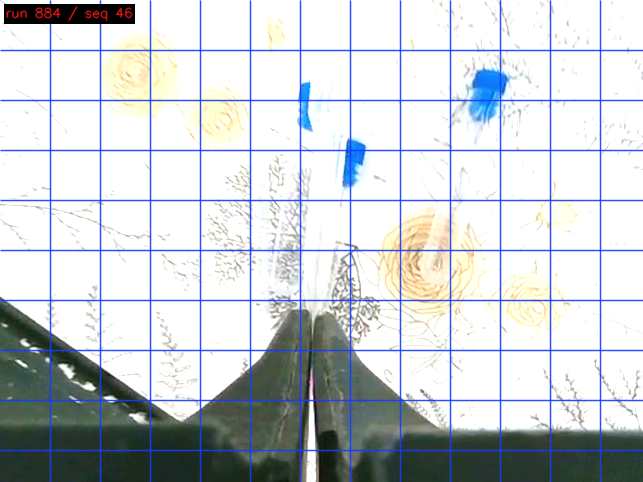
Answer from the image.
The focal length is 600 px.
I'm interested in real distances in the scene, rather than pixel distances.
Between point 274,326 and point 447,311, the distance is 69 mm.
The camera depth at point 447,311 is 234 mm.
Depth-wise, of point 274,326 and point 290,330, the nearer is point 290,330.
